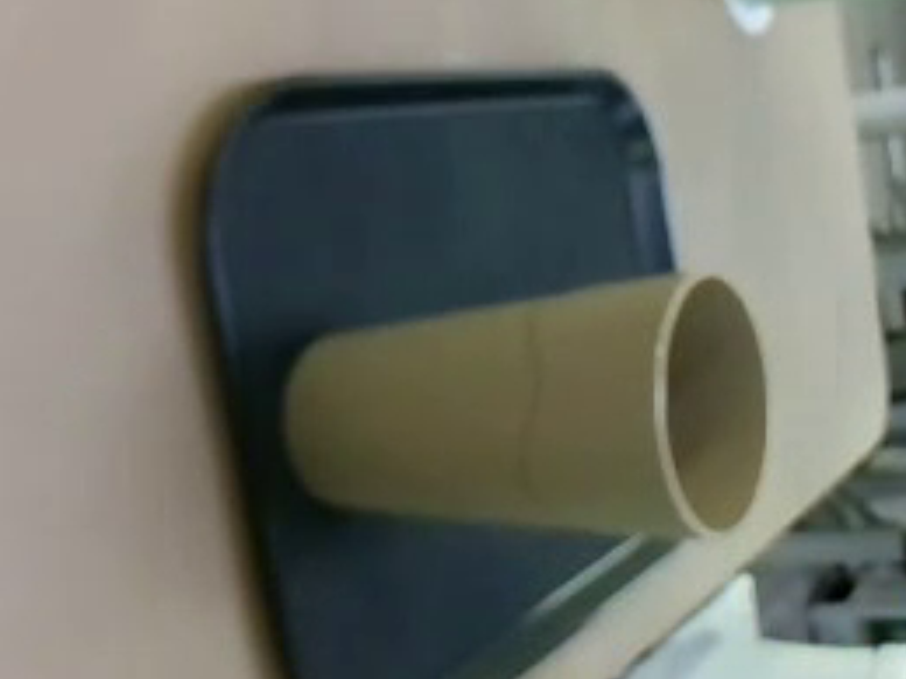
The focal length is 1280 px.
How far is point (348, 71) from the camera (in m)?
0.49
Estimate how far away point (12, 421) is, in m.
0.35
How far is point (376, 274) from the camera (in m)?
0.50
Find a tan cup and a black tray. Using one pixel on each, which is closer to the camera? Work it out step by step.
Tan cup: pixel (599, 407), depth ≈ 37.2 cm
Black tray: pixel (369, 197), depth ≈ 50.0 cm
Compare the depths: 37.2 < 50.0
Answer: tan cup
